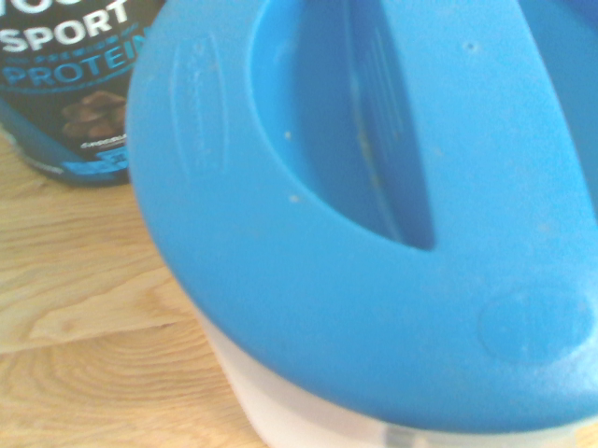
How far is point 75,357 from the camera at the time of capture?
12.55 inches

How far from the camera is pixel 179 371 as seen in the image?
1.044 ft

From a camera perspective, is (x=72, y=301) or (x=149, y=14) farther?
(x=72, y=301)

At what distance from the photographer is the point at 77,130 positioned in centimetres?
30.7

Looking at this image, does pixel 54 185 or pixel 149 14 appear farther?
pixel 54 185

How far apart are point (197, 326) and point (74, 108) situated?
0.449 ft

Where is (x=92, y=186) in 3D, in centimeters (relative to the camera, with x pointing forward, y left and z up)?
(35.9, 13.0, 2.1)

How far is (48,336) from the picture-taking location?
1.060ft

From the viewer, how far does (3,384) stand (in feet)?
1.017

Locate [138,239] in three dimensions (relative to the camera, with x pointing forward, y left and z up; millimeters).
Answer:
(353, 100, -13)

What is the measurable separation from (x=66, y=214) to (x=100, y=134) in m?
0.072

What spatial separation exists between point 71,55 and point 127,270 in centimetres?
13.3

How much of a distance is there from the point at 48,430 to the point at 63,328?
0.055m

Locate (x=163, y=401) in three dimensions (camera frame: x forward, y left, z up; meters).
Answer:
(0.310, 0.074, -0.100)

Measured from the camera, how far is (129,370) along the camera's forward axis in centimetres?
31.7

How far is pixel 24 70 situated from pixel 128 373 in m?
0.166

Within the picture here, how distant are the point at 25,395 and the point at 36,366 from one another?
0.052ft

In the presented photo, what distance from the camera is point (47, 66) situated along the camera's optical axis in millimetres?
266

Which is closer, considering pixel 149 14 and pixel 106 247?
pixel 149 14

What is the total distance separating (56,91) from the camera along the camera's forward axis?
0.281 metres

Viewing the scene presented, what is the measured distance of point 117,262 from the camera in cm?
34.6
